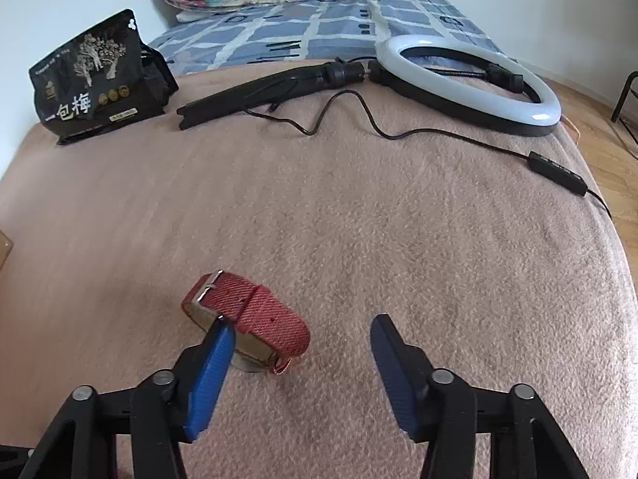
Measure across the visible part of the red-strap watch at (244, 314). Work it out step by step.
Actual size ≈ 5.9 cm
Opposite edges: (196, 282), (302, 354)
Size in the image = √((302 - 196)² + (354 - 282)²) = 128 px
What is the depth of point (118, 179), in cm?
25.4
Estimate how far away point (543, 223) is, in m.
0.166
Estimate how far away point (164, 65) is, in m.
0.303
